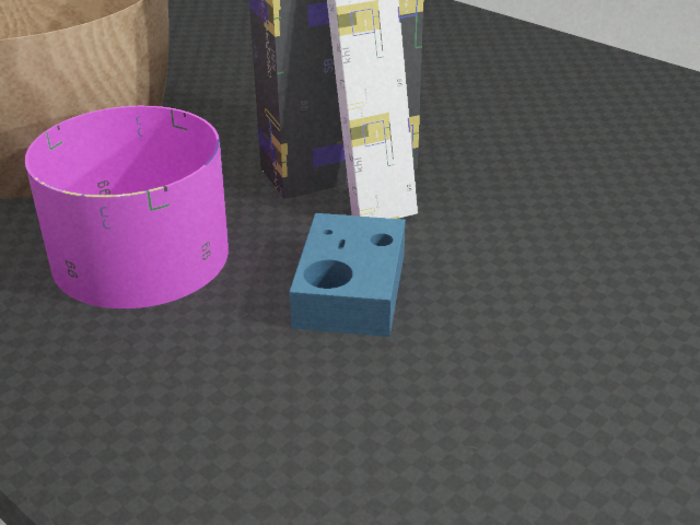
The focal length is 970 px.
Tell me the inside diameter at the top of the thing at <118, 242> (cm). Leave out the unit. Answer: 13
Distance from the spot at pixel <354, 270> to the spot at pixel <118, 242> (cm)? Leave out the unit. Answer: 16
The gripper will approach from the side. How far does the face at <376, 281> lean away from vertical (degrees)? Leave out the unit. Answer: 90
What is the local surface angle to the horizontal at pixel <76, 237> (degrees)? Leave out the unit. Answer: 89
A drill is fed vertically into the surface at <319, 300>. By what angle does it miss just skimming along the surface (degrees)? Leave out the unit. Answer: 1
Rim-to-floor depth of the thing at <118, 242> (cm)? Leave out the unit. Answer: 9
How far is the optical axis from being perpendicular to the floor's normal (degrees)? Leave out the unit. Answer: 35
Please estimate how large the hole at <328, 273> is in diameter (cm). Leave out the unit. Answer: 3
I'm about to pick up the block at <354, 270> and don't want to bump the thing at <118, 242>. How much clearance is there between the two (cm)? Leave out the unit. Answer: 6
